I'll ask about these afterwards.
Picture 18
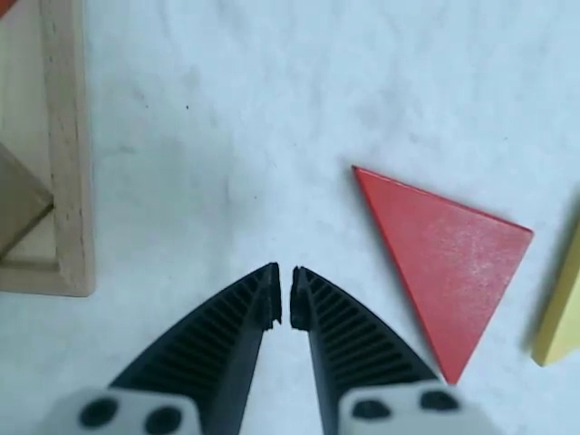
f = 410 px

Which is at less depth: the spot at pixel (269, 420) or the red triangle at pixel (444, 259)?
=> The red triangle at pixel (444, 259), by the look of it.
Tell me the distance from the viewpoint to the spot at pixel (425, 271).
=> That's 14.7 cm.
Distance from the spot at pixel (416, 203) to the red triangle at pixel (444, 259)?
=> ~2.3 cm
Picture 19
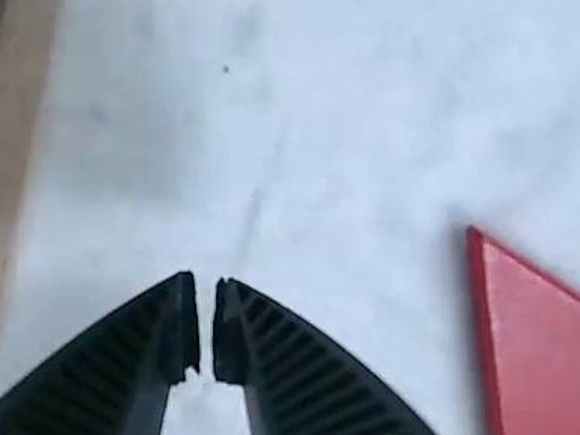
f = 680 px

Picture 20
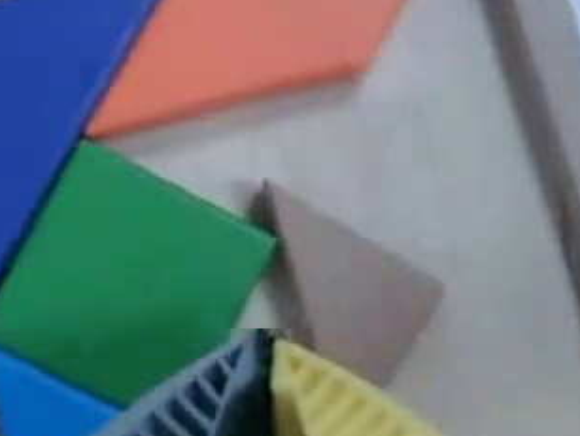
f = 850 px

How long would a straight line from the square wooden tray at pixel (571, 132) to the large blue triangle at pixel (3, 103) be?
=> My estimate is 9.7 cm.
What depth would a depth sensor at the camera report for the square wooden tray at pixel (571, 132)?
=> 15.0 cm or so.
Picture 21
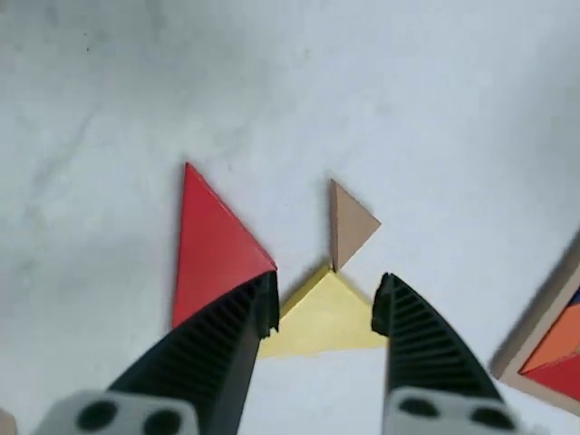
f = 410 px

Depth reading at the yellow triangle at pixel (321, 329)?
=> 23.4 cm.
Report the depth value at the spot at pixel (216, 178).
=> It's roughly 19.1 cm from the lens.
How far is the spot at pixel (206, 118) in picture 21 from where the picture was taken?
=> The depth is 18.1 cm.
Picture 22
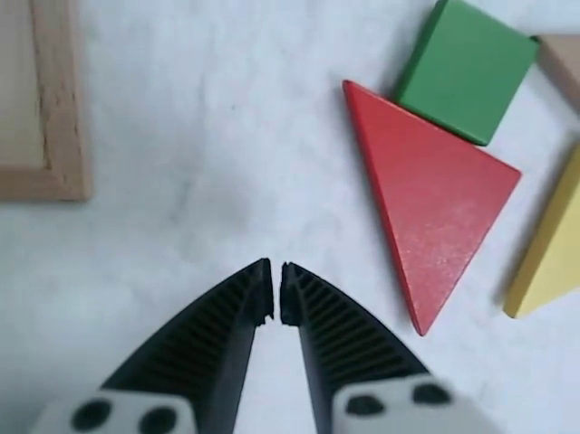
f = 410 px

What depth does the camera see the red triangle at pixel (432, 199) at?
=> Estimated at 13.9 cm.
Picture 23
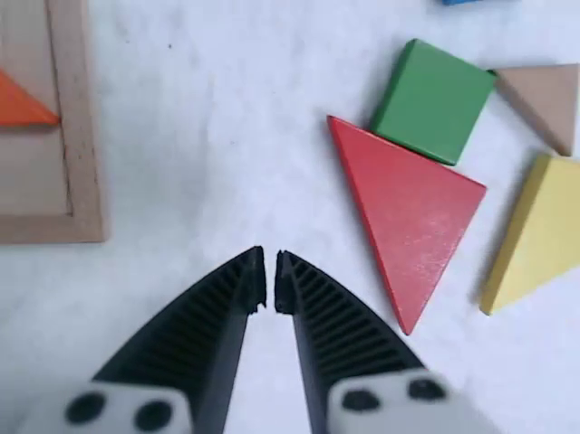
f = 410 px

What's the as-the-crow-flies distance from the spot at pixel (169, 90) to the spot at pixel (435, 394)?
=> Just about 13.4 cm.
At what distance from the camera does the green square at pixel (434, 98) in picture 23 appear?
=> The green square at pixel (434, 98) in picture 23 sits about 15.1 cm away.
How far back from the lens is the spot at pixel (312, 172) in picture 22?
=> Depth: 14.4 cm.
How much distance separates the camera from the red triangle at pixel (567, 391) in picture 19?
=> 15.5 cm or so.
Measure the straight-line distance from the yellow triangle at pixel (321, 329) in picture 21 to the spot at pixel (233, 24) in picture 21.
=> Around 16.3 cm.
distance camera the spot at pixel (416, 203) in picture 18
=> It's about 14.1 cm away.
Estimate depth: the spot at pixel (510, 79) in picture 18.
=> Roughly 13.8 cm.
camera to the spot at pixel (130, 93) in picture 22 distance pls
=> 13.3 cm or so.
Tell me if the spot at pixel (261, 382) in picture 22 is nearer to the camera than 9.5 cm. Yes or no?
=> no
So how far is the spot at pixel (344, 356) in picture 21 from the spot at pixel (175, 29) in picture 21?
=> Approximately 19.5 cm.
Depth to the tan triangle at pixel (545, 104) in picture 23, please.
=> Its depth is about 15.6 cm.
